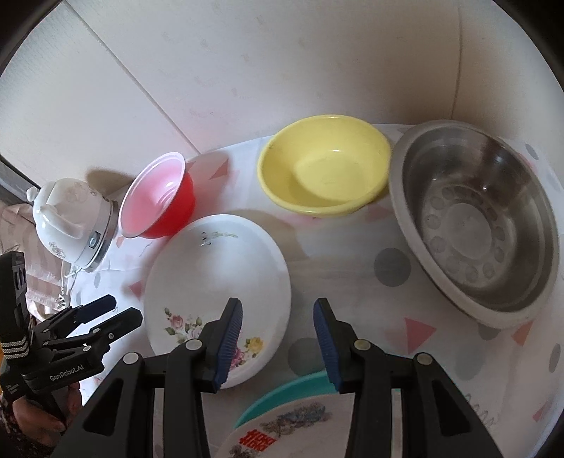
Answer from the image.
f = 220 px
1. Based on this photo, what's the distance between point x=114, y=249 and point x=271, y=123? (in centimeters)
32.4 centimeters
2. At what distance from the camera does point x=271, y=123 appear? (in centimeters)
The depth is 27.8 centimeters.
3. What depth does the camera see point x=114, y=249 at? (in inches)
Roughly 11.7 inches.
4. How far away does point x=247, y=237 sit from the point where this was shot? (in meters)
About 0.200 meters from the camera.
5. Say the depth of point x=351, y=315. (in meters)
Roughly 0.155 meters.
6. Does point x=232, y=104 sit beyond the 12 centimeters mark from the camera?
Yes
